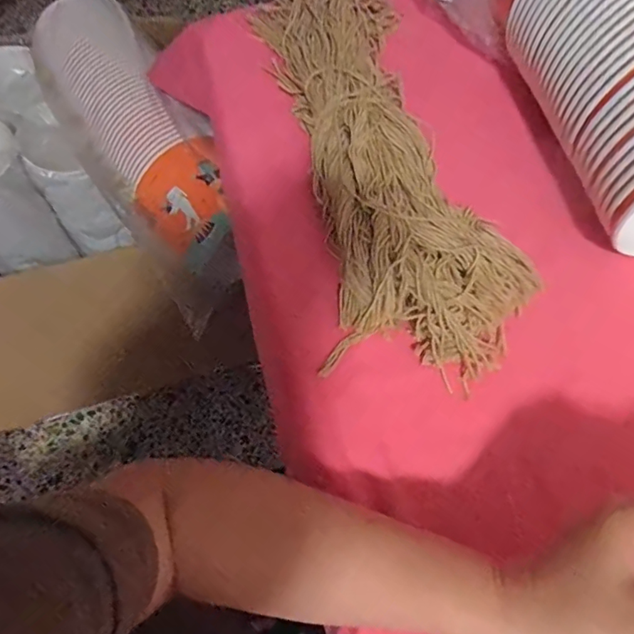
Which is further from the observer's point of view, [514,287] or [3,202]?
[3,202]

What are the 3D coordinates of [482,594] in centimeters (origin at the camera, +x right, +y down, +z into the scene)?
(7.8, 13.1, 24.0)

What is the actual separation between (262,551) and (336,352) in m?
0.140

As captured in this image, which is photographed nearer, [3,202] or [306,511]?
[306,511]

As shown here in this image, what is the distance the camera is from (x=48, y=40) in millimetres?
685

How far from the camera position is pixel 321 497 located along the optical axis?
28.9 cm

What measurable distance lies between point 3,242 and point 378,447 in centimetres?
82.7

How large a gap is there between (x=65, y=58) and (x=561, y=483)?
0.799 metres

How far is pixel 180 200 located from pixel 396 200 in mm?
309

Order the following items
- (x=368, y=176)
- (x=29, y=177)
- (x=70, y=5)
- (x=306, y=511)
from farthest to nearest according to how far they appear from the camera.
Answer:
(x=29, y=177), (x=70, y=5), (x=368, y=176), (x=306, y=511)

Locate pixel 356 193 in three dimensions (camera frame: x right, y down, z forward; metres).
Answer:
(0.030, -0.095, 0.386)

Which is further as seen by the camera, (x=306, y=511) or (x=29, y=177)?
(x=29, y=177)

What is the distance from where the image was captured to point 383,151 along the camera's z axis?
40.0cm

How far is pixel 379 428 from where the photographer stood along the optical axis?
33.6 cm

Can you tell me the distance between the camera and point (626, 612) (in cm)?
20.9

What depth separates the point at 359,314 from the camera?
1.160 ft

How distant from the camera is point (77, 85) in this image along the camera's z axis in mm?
748

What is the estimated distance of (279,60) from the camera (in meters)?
0.467

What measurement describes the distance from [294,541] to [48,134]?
82.0 centimetres

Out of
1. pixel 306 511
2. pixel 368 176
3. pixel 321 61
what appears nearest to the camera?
pixel 306 511

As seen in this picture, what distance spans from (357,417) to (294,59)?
326 mm

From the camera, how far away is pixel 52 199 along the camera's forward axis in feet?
2.768

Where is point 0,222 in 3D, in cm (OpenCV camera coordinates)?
(-53.3, -15.9, 82.8)
